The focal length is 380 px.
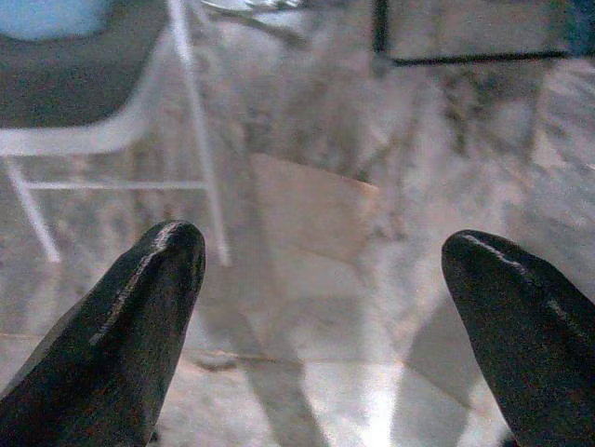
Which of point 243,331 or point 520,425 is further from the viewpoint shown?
point 243,331

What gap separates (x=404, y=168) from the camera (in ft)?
2.907

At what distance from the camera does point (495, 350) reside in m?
0.081

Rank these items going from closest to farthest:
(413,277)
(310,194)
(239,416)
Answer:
(239,416), (413,277), (310,194)

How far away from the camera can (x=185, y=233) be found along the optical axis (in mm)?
88

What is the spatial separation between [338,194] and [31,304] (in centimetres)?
71.8

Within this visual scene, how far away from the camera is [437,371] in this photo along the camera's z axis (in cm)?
69.0

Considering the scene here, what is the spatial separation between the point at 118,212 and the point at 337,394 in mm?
633

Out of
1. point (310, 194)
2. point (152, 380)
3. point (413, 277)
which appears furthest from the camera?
point (310, 194)

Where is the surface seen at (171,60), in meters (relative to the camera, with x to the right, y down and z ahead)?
(-0.202, -0.251, 0.580)

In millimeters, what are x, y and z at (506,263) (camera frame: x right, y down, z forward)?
(40, 8, 74)

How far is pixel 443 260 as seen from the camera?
99mm

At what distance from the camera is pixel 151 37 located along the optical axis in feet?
1.825

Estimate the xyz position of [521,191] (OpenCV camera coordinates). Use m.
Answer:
(0.490, -0.069, 0.839)

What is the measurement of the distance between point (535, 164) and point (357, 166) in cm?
40.7

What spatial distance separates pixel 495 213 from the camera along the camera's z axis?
819 millimetres

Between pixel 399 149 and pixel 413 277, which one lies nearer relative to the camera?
pixel 413 277

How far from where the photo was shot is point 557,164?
86.3 cm

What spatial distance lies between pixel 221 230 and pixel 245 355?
25.2 cm

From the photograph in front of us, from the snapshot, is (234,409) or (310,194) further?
(310,194)

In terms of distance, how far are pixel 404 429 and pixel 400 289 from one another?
0.252 meters

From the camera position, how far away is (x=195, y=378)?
0.711 m
